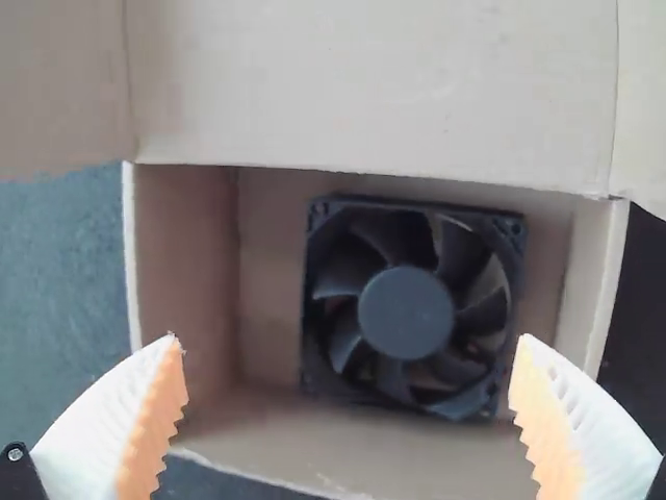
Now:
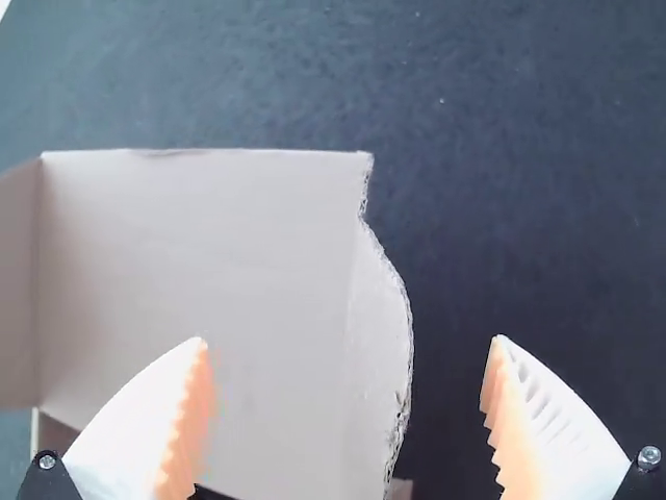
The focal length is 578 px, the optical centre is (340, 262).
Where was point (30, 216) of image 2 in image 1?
out of view
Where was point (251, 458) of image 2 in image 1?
[503, 126]
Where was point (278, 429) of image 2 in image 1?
[537, 83]
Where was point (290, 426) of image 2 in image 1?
[552, 77]
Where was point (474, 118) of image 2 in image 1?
out of view
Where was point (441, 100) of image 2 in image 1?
out of view
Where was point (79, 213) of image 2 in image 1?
out of view
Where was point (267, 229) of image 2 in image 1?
out of view
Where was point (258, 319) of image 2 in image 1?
out of view
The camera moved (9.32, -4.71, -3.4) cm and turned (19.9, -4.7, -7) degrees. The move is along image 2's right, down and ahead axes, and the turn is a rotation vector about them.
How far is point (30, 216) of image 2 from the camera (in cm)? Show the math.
Same point in image 1: out of view, so can't triangulate
Estimated depth ≈ 22.8 cm
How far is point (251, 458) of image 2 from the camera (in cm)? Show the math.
Same point in image 1: (503, 126)
Lens distortion: too large to triangulate
Estimated depth ≈ 19.0 cm
